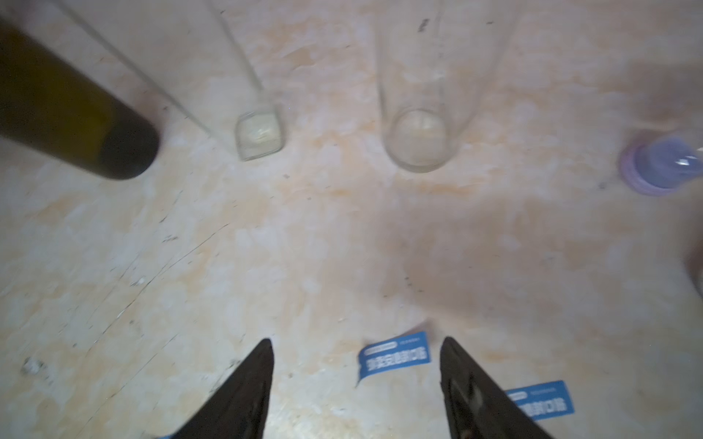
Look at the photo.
I wonder if the spot at [125, 89] is further away from the camera than the blue label located at [394, 355]. Reply YES or NO.

YES.

Is the spot at [301, 223] out past 0.16 m from the camera? Reply YES or NO.

YES.

Give the depth of the spot at [506, 134] relative to the camera. (in m) Use a full sentence.

The spot at [506, 134] has a depth from the camera of 0.24 m.

distance camera the spot at [480, 302]
(in m) Use a full sentence.

The scene depth at the spot at [480, 302] is 0.20 m.

Give me the depth of the spot at [349, 387]. (in m) Use a full sentence.

The z-distance from the camera to the spot at [349, 387] is 0.20 m.

